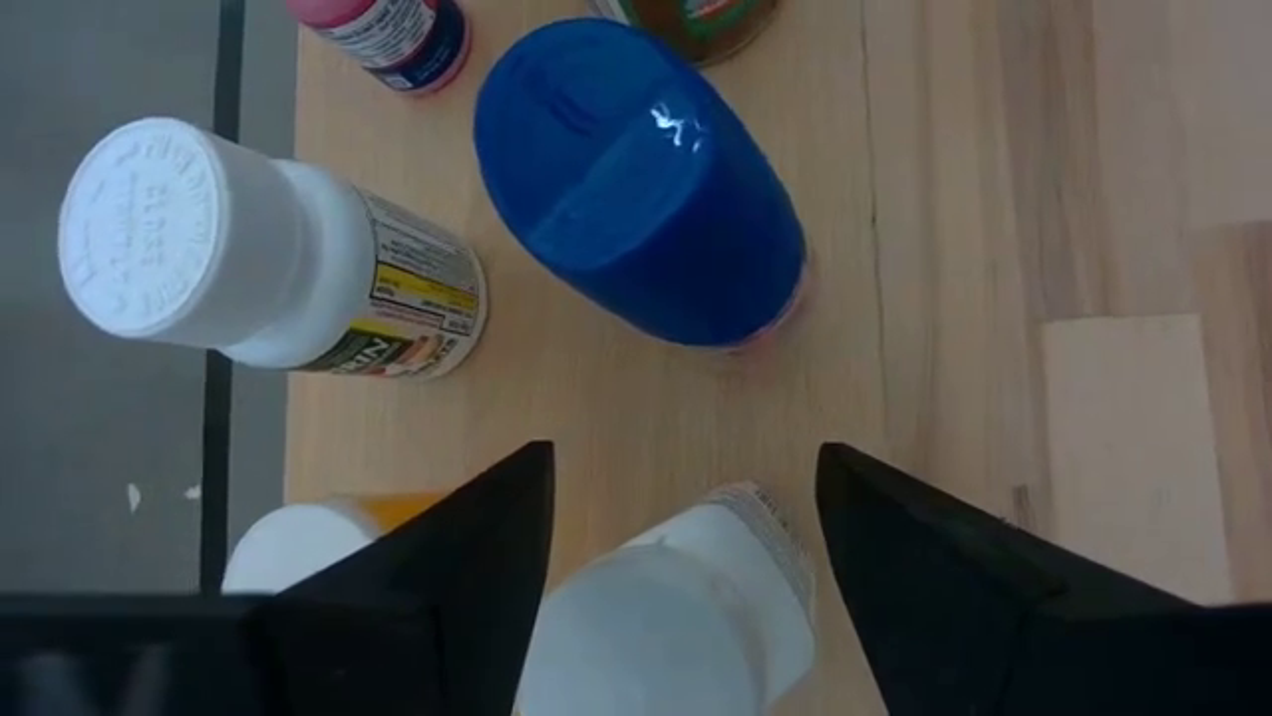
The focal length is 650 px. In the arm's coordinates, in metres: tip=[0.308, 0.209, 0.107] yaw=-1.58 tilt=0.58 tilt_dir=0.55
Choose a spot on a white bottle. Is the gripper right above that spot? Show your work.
White bottle: pixel (686, 609)
Going straight down, the gripper lands at: (767, 465)
Offset right in the image ≈ -0.001 m
Offset up in the image ≈ -0.020 m
Image right, in the arm's axes = (cos(yaw), sin(yaw)) = (cos(-1.58), sin(-1.58)) = (-0.009, -1.000)
Image up, in the arm's axes = (-sin(yaw), cos(yaw)) = (1.000, -0.009)
Move = offset right × image right + offset up × image up = -0.001 × (-0.009, -1.000) + (-0.020) × (1.000, -0.009) = (-0.020, 0.001) m
New position = tip + move = (0.308, 0.209) + (-0.020, 0.001) = (0.288, 0.210) m
Distance to move = √((-0.020)² + 0.001²) = 0.02002 m
Lined up (within 0.02 m)? 0.02002 ≥ 0.02, so no
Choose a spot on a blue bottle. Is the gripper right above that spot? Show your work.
Blue bottle: pixel (640, 189)
Going straight down, the gripper lands at: (767, 465)
Offset right in the image ≈ -0.002 m
Offset up in the image ≈ 0.043 m
Image right, in the arm's axes = (cos(yaw), sin(yaw)) = (cos(-1.58), sin(-1.58)) = (-0.009, -1.000)
Image up, in the arm's axes = (-sin(yaw), cos(yaw)) = (1.000, -0.009)
Move = offset right × image right + offset up × image up = -0.002 × (-0.009, -1.000) + 0.043 × (1.000, -0.009) = (0.043, 0.002) m
New position = tip + move = (0.308, 0.209) + (0.043, 0.002) = (0.351, 0.211) m
Distance to move = √(0.043² + 0.002²) = 0.043 m
Lined up (within 0.02 m)? 0.043 ≥ 0.02, so no
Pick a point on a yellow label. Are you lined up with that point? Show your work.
Yellow label: pixel (422, 293)
Going straight down, the gripper lands at: (767, 465)
Offset right in the image ≈ -0.083 m
Offset up in the image ≈ 0.046 m
Image right, in the arm's axes = (cos(yaw), sin(yaw)) = (cos(-1.58), sin(-1.58)) = (-0.009, -1.000)
Image up, in the arm's axes = (-sin(yaw), cos(yaw)) = (1.000, -0.009)
Move = offset right × image right + offset up × image up = -0.083 × (-0.009, -1.000) + 0.046 × (1.000, -0.009) = (0.047, 0.083) m
New position = tip + move = (0.308, 0.209) + (0.047, 0.083) = (0.355, 0.292) m
Distance to move = √(0.047² + 0.083²) = 0.095 m
Lined up (within 0.02 m)? 0.095 ≥ 0.02, so no
